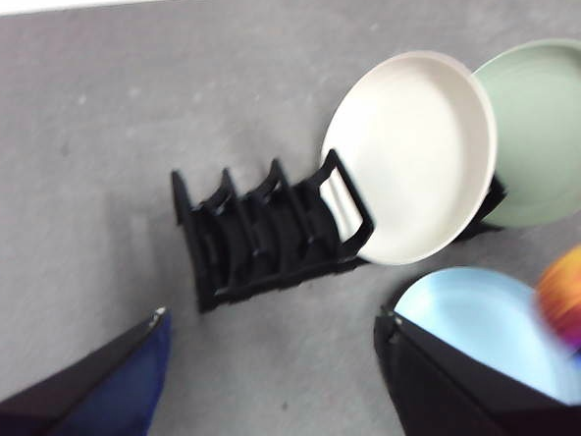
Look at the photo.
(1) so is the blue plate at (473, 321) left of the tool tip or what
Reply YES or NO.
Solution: NO
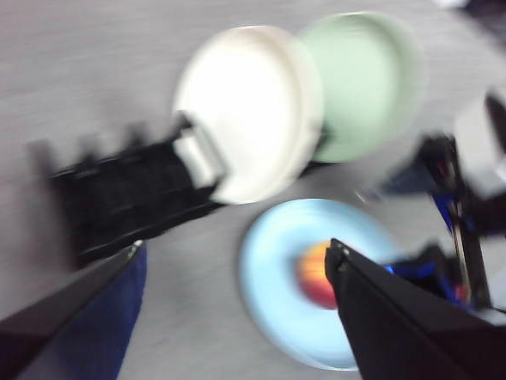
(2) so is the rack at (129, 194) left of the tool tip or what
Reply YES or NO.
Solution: YES
